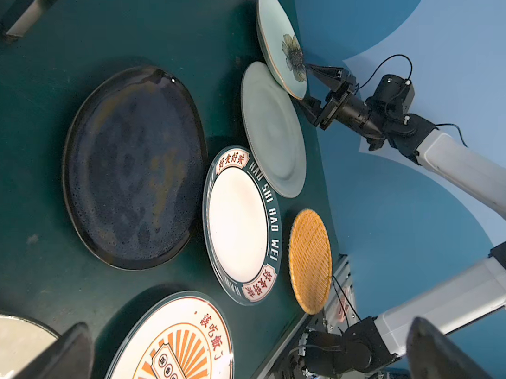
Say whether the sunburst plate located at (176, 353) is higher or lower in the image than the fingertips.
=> In the image, the sunburst plate located at (176, 353) appears lower than the fingertips.
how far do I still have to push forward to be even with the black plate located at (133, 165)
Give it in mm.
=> 209mm.
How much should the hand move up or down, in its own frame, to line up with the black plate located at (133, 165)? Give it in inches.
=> Shift 2.3in down.
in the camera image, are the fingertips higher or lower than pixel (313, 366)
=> The fingertips are higher in the camera image.
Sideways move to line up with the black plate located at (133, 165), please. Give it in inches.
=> Estimate: 4.3in left.
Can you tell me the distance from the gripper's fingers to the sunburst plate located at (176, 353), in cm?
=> I'd put it at 28.0cm.
